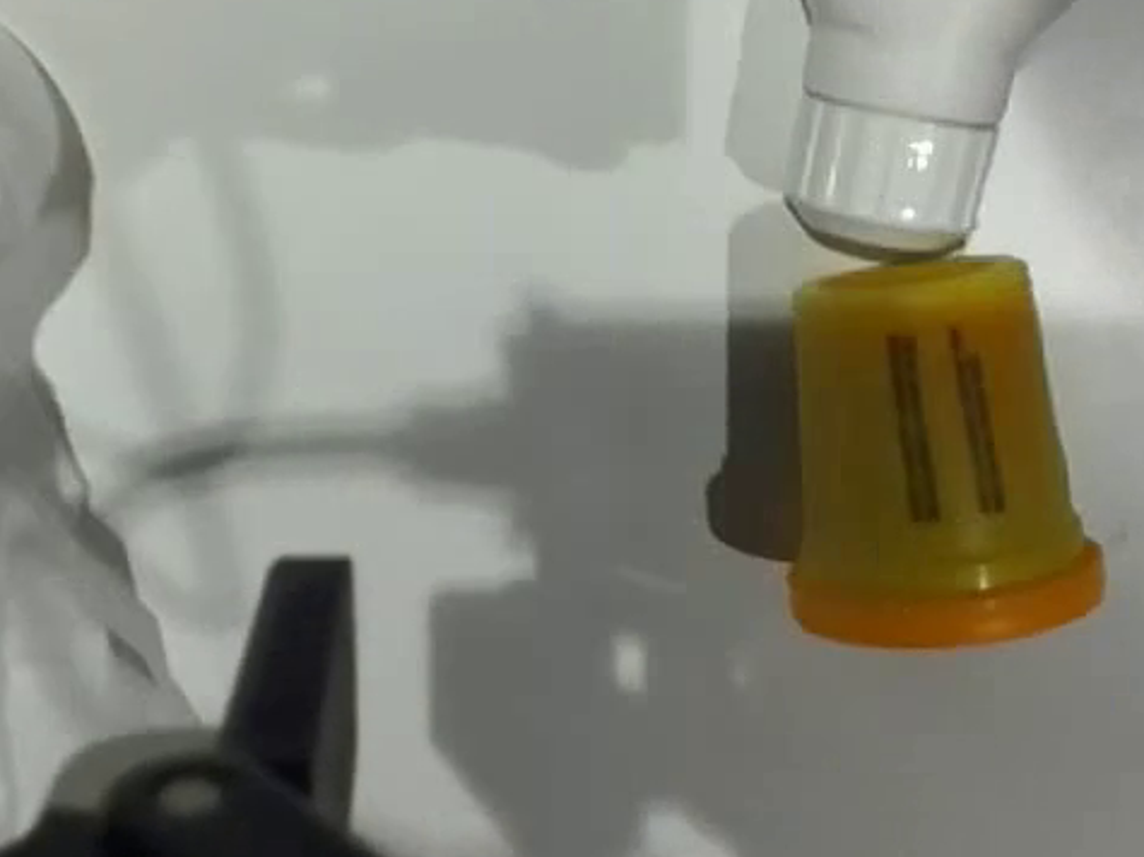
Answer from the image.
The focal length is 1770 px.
[request] Edge to edge, how wide is the orange lid seen at (x=940, y=441)? A rough figure will do.
[reply] Approx. 42 mm
[request] How far is the orange lid seen at (x=940, y=441) from me, looking through this camera? A rough figure will do.
[reply] Approx. 277 mm
[request] What's the end-to-end length of the orange lid seen at (x=940, y=441)? A rough figure will do.
[reply] Approx. 61 mm
